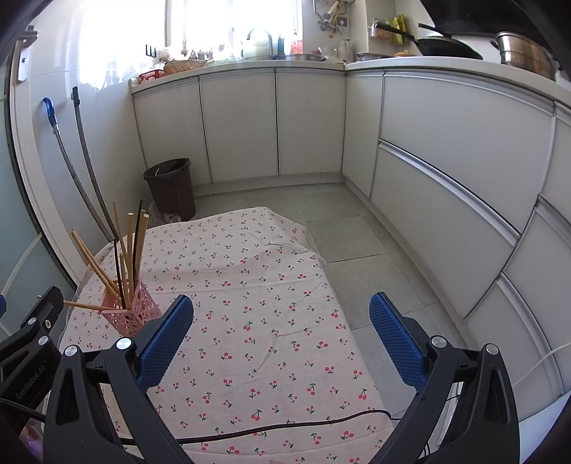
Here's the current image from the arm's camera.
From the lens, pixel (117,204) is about 795 millimetres away.
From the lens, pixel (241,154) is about 1172 millimetres away.
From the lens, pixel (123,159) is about 835 millimetres away.
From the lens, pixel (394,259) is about 821 millimetres away.
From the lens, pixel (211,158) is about 1151 millimetres away.
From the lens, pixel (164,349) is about 73 millimetres away.
